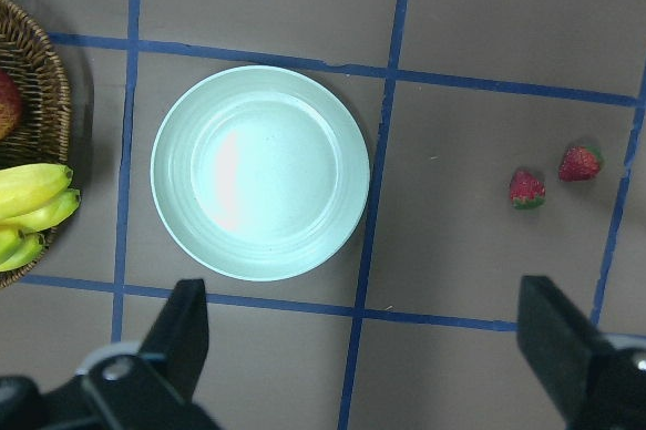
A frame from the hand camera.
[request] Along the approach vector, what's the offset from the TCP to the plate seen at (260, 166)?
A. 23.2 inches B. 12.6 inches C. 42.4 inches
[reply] B
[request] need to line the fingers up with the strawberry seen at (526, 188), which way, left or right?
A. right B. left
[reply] A
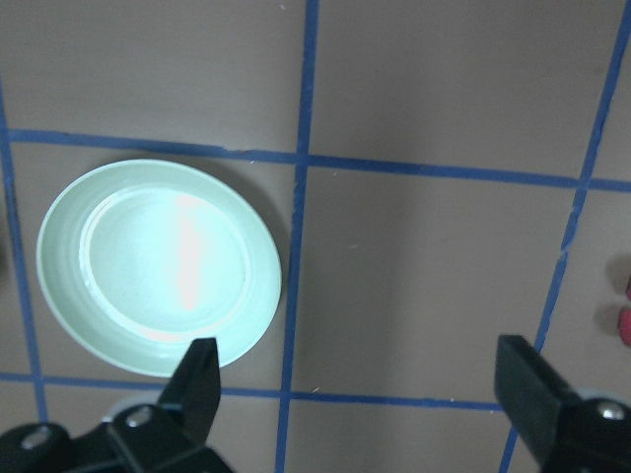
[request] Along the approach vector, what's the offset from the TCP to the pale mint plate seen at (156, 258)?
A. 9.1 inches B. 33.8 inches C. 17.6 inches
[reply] A
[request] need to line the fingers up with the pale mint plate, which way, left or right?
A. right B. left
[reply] B
